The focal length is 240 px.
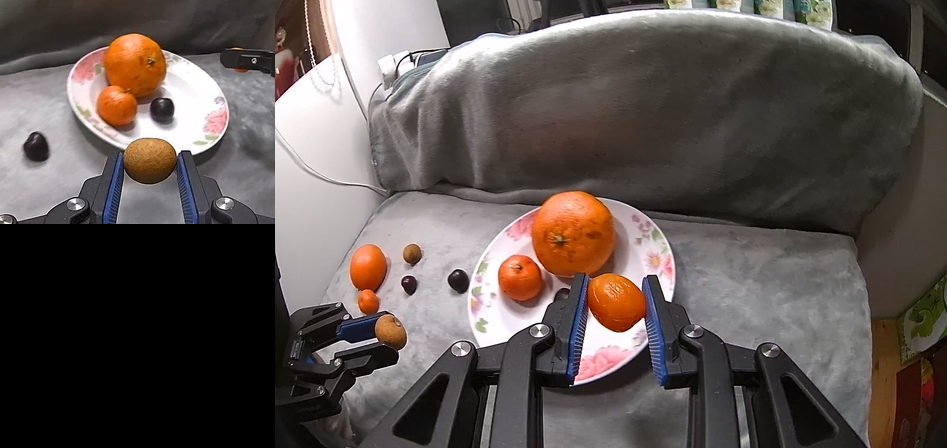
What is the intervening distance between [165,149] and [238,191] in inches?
5.67

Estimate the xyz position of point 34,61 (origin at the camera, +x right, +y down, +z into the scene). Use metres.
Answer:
(-0.136, -0.065, 0.295)

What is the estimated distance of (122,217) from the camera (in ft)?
0.599

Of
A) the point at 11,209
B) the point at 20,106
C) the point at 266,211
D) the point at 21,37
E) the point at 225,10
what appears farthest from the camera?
the point at 225,10

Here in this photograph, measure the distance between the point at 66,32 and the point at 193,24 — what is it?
7.75 inches

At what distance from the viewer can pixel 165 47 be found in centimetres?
37.5

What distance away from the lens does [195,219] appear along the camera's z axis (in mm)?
76

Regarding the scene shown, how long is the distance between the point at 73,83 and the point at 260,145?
0.752 ft

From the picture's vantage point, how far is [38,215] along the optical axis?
0.169 meters

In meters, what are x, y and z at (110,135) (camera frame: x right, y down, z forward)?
(-0.023, 0.021, 0.211)

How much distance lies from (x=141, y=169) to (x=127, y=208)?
92 millimetres

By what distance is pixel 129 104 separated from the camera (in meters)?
0.232

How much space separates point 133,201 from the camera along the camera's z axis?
0.641 feet

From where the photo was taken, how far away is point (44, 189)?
186 mm

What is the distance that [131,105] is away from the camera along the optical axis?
233 millimetres

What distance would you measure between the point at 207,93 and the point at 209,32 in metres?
0.153

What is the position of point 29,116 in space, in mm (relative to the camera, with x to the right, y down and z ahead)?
(-112, 6, 236)

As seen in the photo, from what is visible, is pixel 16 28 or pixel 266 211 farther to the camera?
pixel 16 28

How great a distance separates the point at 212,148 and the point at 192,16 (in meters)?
0.210

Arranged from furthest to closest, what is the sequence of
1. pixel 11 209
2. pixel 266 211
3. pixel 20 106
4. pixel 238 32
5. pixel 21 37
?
1. pixel 238 32
2. pixel 21 37
3. pixel 20 106
4. pixel 266 211
5. pixel 11 209

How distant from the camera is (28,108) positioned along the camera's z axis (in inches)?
9.54

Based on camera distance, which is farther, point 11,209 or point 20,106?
point 20,106

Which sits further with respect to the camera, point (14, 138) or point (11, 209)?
point (14, 138)
